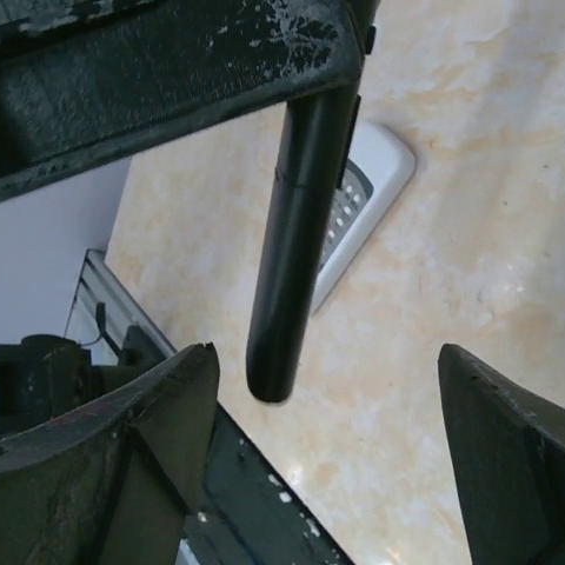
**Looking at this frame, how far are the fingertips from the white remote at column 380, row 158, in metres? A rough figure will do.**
0.19 metres

